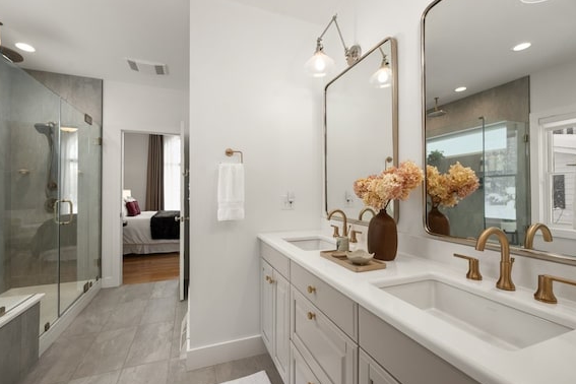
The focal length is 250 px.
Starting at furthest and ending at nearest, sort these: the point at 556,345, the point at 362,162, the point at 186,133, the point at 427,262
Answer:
the point at 186,133
the point at 362,162
the point at 427,262
the point at 556,345

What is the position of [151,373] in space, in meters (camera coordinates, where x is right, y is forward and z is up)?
(-0.94, 1.75, -1.25)

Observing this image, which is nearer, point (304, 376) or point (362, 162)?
point (304, 376)

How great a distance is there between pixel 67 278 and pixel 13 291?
0.56m

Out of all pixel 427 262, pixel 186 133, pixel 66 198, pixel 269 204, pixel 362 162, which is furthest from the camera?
pixel 186 133

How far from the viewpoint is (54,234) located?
8.19ft

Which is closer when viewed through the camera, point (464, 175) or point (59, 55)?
point (464, 175)

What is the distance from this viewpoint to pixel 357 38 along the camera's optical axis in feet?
5.87

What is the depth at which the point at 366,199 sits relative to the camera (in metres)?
1.29

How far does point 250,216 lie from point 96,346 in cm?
164

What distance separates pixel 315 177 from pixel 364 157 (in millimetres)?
584

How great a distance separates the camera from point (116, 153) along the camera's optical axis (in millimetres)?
3276

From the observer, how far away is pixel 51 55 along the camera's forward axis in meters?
2.68

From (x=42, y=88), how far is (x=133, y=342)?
2.41 metres

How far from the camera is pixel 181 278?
2748mm

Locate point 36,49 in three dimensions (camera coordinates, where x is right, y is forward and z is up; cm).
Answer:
(-258, 258, 146)

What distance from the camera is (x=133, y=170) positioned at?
22.3 ft

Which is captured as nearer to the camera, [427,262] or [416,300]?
[416,300]

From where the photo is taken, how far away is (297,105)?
2.14m

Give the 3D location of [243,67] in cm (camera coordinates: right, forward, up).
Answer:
(-35, 197, 97)

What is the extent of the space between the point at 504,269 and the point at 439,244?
1.08ft

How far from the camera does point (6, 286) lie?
78.1 inches

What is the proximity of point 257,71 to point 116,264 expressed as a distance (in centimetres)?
303
